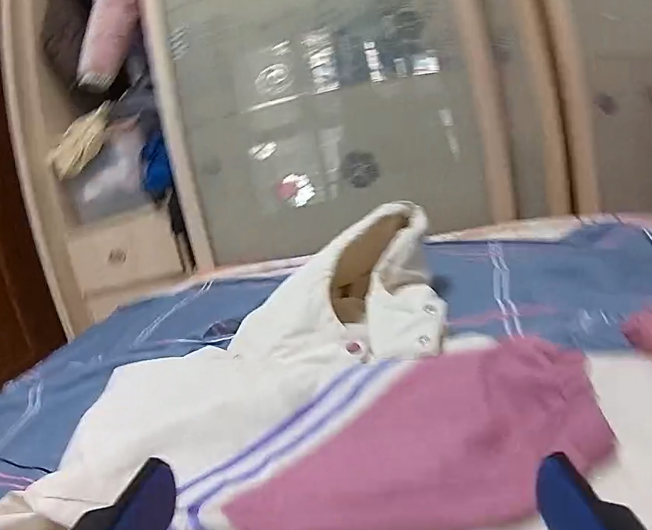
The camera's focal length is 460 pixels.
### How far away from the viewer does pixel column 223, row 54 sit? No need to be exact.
106 centimeters.

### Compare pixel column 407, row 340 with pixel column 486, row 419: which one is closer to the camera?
Pixel column 486, row 419.

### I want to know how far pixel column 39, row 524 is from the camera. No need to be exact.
27 centimeters.

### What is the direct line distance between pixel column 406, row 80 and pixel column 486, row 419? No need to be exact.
91 centimeters.

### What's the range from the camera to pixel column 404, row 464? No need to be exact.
25 centimeters.

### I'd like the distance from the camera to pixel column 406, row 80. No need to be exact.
100 centimeters.

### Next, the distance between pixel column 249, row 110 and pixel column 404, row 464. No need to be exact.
100 centimeters.

